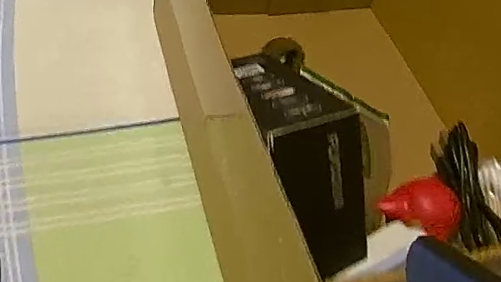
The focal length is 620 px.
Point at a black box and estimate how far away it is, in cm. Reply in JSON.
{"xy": [311, 127], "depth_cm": 25.9}
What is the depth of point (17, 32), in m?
0.494
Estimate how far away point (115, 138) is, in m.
0.427
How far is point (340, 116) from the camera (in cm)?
26.3
